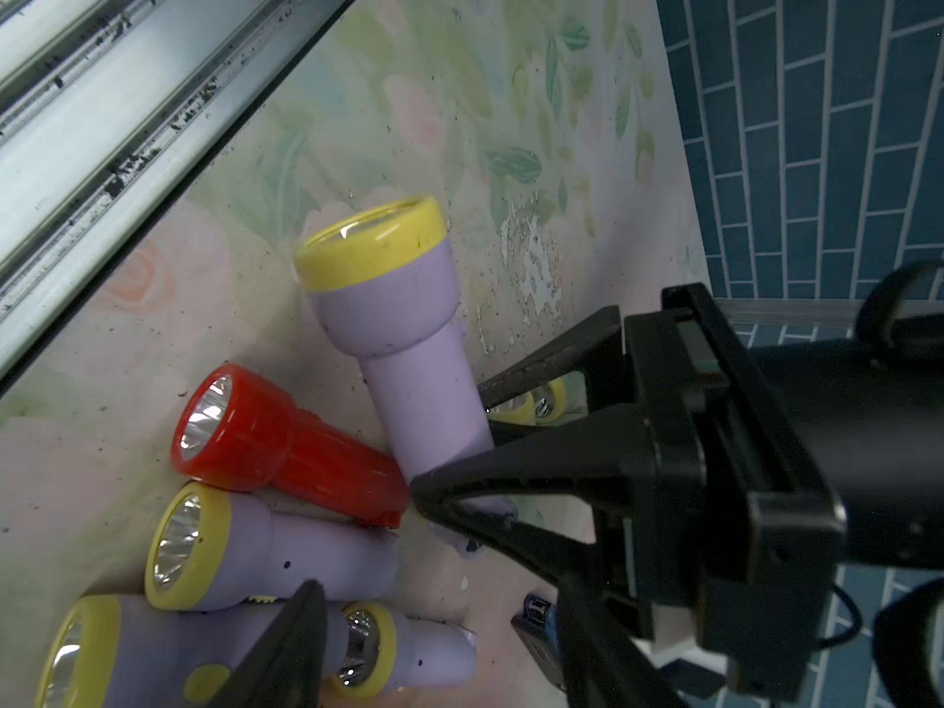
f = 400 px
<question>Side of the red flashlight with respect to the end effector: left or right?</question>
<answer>left</answer>
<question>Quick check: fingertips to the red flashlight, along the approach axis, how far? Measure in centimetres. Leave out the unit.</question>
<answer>7</answer>
